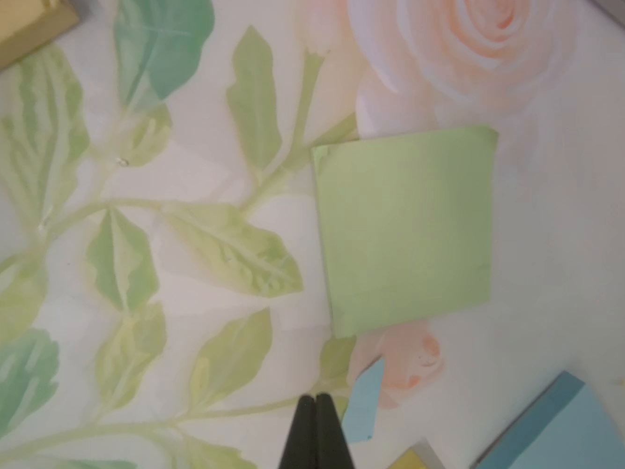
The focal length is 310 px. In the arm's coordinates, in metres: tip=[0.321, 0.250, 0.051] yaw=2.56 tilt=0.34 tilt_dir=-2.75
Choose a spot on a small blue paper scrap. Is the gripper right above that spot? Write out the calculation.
Small blue paper scrap: at (357, 423)
Where the gripper would land: (295, 325)
Gap right in the picture ≈ 0.032 m
Gap up in the picture ≈ -0.052 m
Picture right, in the arm's axes = (cos(yaw), sin(yaw)) = (cos(2.56), sin(2.56)) = (-0.836, 0.549)
Picture up, in the arm's axes = (-sin(yaw), cos(yaw)) = (-0.549, -0.836)
Move = gap right · picture right + gap up · picture up = 0.032 · (-0.836, 0.549) + (-0.052) · (-0.549, -0.836) = (0.002, 0.061) m
New position = tip + move = (0.321, 0.250) + (0.002, 0.061) = (0.323, 0.311) m
Length of the move = √(0.002² + 0.061²) = 0.061 m
Lined up (within 0.02 m)? 0.061 ≥ 0.02, so no
